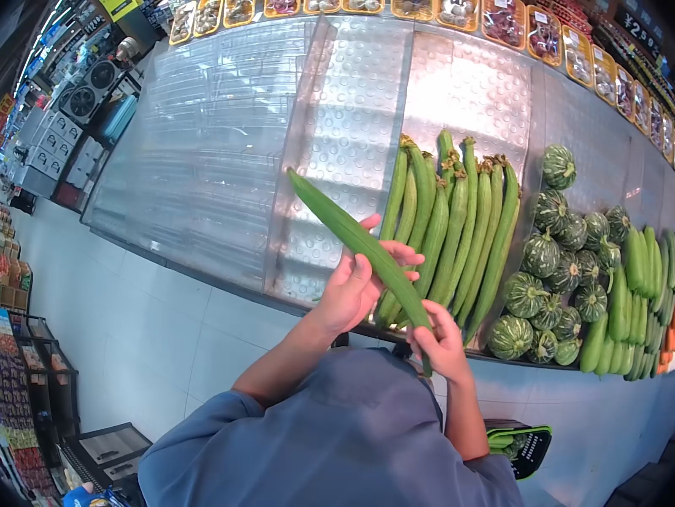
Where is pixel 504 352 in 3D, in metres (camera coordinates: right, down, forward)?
(0.408, 0.240, 0.501)

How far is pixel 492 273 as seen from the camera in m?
0.527

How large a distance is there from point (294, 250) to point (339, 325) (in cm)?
37.9

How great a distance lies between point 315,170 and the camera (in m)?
0.621

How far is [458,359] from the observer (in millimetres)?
348

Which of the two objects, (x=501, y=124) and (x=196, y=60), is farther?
(x=196, y=60)

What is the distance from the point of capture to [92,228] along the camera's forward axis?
0.971 metres

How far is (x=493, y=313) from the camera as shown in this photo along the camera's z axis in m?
0.561

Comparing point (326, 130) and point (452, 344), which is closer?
point (452, 344)

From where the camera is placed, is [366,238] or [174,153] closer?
[366,238]

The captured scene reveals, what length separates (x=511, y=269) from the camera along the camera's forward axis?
53.1cm

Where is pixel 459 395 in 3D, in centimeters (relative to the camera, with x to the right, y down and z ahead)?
(20.6, 23.8, 35.5)

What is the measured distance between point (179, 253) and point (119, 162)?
597 mm

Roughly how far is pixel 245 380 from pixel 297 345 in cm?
12.2

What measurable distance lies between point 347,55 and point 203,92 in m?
0.441

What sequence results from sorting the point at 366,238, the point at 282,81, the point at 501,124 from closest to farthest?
the point at 366,238 < the point at 501,124 < the point at 282,81

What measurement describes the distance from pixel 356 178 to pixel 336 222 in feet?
1.174

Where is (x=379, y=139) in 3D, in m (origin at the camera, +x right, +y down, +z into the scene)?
(0.099, -0.266, 0.566)

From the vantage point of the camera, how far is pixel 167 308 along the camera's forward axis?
170.8cm

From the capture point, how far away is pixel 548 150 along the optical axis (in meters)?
0.399

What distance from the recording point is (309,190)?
26.0 centimetres

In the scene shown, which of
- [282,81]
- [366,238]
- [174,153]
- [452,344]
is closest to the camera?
[366,238]

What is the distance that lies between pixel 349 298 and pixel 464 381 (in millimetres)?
253
